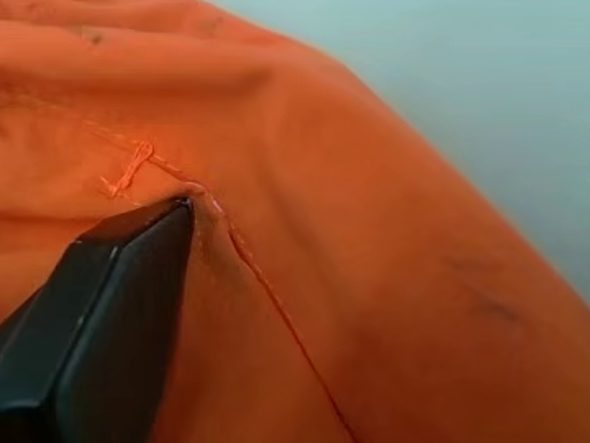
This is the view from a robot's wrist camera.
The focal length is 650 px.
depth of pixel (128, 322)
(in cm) About 7.4 centimeters.
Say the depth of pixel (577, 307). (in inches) I'd say 3.2 inches.
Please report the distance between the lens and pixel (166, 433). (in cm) 8.8 centimeters.
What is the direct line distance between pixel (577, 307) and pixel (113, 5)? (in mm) Estimated: 96 millimeters.
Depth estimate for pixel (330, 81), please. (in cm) It's roughly 10.0 centimeters from the lens.
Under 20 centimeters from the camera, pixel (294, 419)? Yes.
